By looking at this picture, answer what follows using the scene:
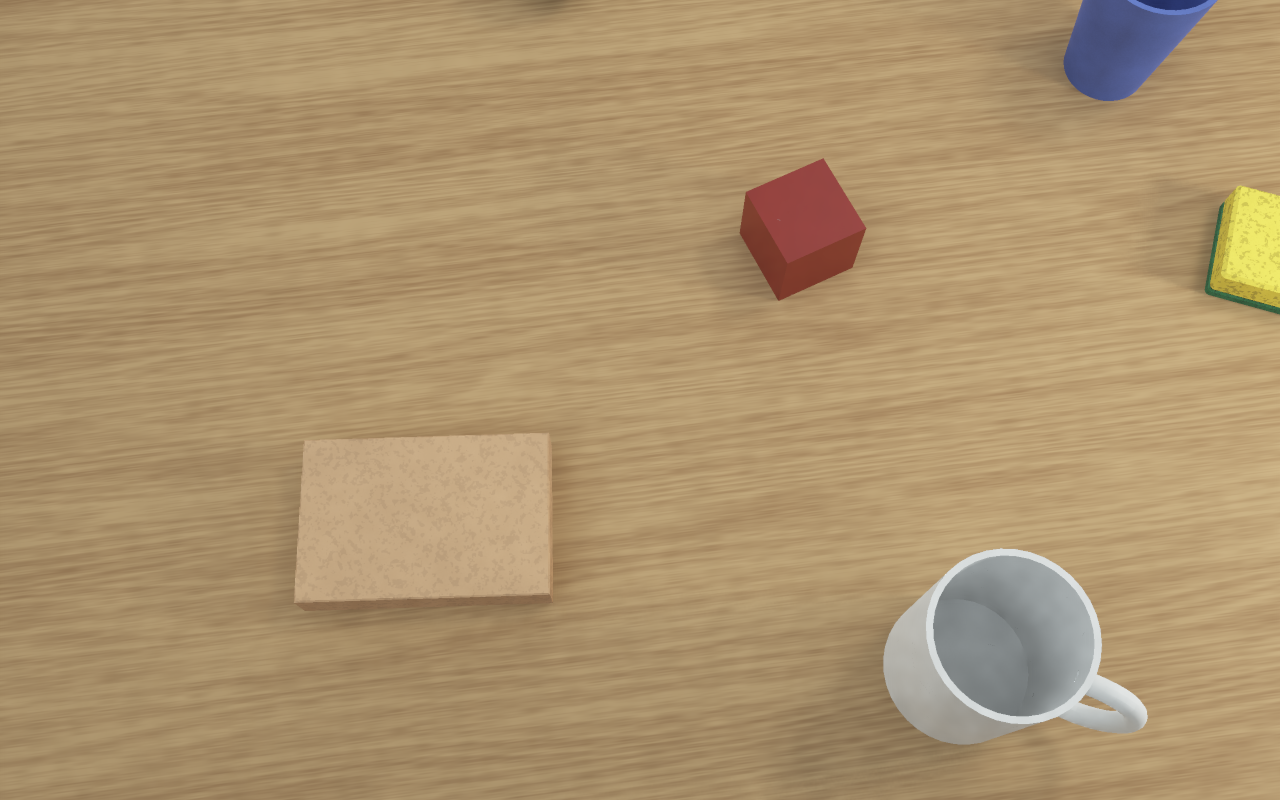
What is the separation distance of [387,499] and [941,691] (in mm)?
283

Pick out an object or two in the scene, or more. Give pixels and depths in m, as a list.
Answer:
- cube (801,229): 0.655 m
- box (425,522): 0.625 m

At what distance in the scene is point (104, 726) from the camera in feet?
2.017

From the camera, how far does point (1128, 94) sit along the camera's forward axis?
0.732 meters

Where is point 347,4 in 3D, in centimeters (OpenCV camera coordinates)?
(-17.8, -24.0, 76.0)

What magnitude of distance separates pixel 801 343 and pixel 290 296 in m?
0.283

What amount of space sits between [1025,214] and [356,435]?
39.2 centimetres

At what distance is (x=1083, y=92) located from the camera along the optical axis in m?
0.736

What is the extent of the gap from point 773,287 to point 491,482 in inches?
7.47

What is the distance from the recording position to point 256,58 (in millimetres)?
747

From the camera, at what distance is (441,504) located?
2.062 ft

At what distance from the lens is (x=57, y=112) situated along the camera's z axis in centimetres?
73.5

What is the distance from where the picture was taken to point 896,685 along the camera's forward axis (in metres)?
0.600

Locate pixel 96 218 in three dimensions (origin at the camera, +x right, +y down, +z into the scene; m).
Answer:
(-0.308, -0.103, 0.711)

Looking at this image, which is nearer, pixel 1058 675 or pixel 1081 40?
pixel 1058 675

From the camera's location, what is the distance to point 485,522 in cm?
62.5

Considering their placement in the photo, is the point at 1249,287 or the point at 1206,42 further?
the point at 1206,42
